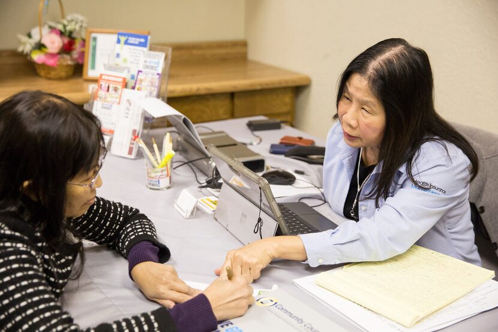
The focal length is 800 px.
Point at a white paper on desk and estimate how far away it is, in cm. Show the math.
Location: (205, 286)
Edge pixels: (185, 281), (277, 289)
Size in the image = √((277 − 185)² + (289 − 281)²) = 92 px
True size ≈ 16.9 cm
Distance from the camera = focal length × true size / size in the image = 800 × 16.9 / 92 = 147.0 cm
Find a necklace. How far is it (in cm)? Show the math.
Location: (359, 186)
Edge pixels: (354, 219), (362, 147)
Size in the image = √((362 − 354)² + (219 − 147)²) = 72 px
True size ≈ 15.8 cm
Distance from the camera = focal length × true size / size in the image = 800 × 15.8 / 72 = 175.6 cm
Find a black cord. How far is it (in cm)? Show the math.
Location: (259, 219)
Edge pixels: (259, 237), (260, 187)
Size in the image = √((260 − 259)² + (237 − 187)²) = 50 px
True size ≈ 9.9 cm
Distance from the camera = focal length × true size / size in the image = 800 × 9.9 / 50 = 158.4 cm
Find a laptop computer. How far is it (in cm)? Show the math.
Location: (255, 197)
Edge pixels: (207, 149), (333, 228)
Size in the image = √((333 − 207)² + (228 − 149)²) = 149 px
True size ≈ 30.5 cm
Distance from the camera = focal length × true size / size in the image = 800 × 30.5 / 149 = 163.8 cm
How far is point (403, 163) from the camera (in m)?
1.60
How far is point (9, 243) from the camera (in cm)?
126.6
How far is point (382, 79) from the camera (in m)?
1.55
